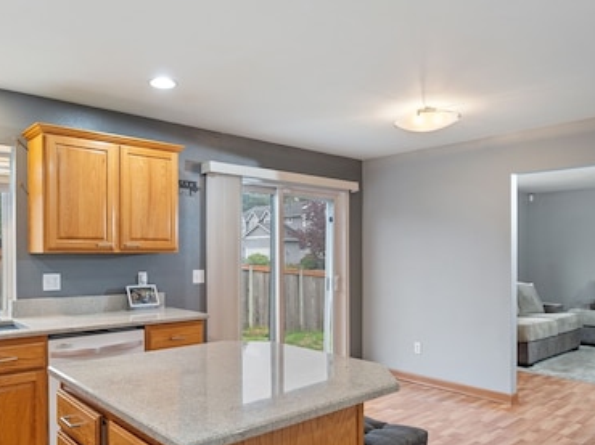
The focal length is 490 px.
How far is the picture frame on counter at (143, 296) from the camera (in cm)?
370.1
